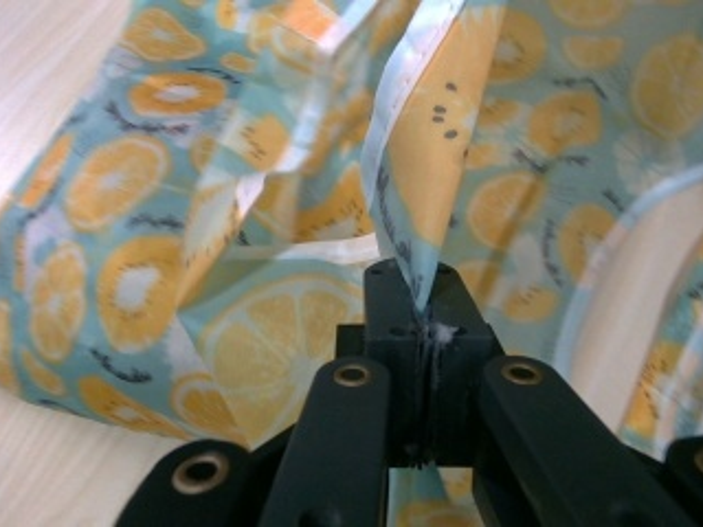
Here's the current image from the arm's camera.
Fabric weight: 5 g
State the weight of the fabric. The fabric weighs 5 g.
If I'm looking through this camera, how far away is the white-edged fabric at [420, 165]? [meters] 0.096 m
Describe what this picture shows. A black gripper pinches a piece of thin blue-green fabric printed with yellow-orange fruit slices, above a pale wood-grain surface.
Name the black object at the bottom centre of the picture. A robotic gripper
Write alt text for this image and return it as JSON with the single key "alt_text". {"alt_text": "Close-up of a black gripper holding teal fabric with a citrus and kiwi slice print over a light wood-grain surface"}
